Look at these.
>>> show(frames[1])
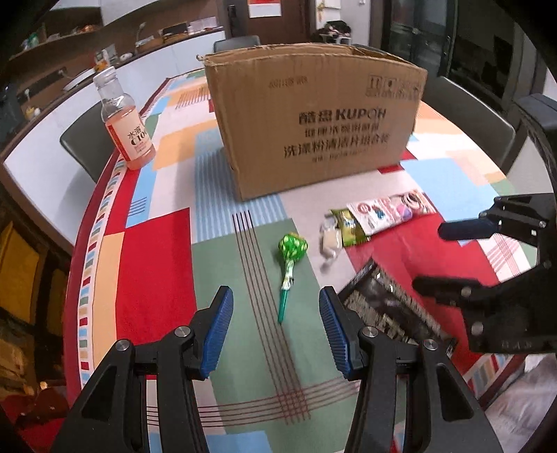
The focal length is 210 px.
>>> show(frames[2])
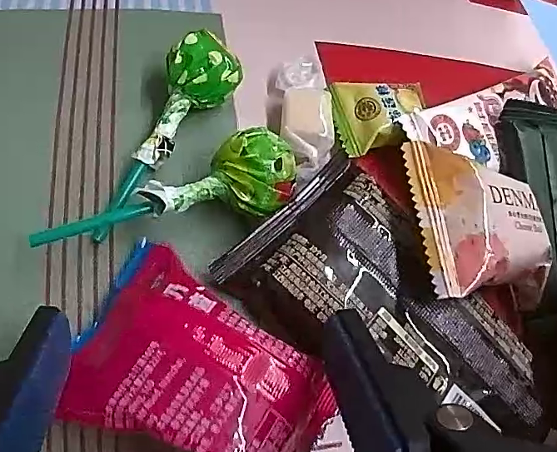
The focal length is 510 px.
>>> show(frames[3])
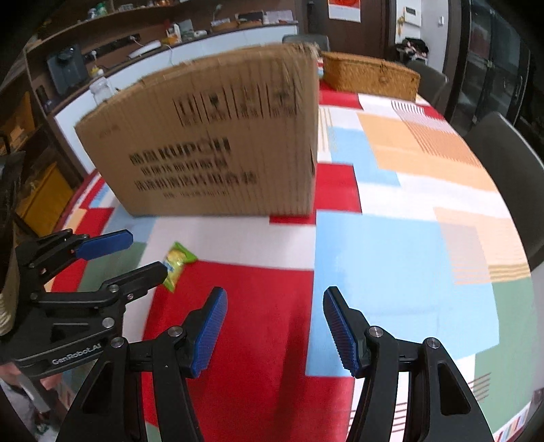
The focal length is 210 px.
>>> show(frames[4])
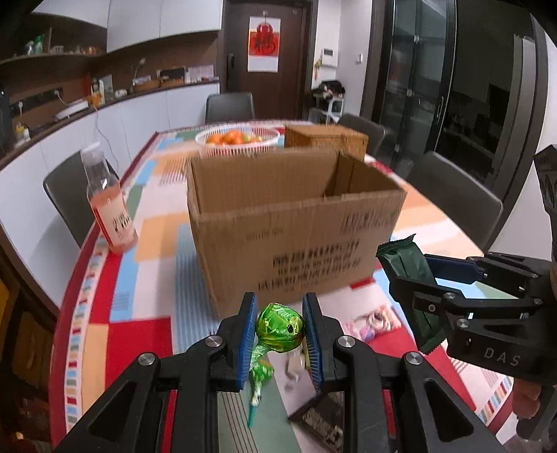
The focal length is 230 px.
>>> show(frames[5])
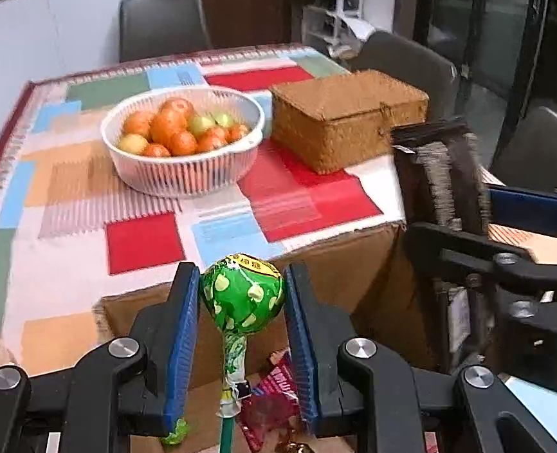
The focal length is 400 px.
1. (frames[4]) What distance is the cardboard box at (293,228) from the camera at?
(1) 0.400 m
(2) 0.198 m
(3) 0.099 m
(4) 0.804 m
2
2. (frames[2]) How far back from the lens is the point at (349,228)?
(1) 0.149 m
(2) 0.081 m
1
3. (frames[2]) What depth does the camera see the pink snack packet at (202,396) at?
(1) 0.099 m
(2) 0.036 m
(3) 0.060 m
1
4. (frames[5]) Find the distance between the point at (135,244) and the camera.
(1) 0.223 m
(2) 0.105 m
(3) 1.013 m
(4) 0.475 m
4
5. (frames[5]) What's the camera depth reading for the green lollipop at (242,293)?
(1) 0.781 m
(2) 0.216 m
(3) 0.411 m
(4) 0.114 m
4
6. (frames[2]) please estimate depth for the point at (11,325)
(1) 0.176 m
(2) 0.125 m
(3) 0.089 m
2
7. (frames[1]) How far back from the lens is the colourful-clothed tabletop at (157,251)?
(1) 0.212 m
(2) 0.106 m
1
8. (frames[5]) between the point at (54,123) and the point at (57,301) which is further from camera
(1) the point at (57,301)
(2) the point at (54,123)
2
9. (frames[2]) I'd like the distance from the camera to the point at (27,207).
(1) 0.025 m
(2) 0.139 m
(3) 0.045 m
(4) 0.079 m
2
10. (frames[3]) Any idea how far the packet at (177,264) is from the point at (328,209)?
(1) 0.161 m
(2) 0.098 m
1
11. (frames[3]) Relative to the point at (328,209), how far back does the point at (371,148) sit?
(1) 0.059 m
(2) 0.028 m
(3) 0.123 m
1
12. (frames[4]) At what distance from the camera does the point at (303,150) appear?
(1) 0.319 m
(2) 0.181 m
1
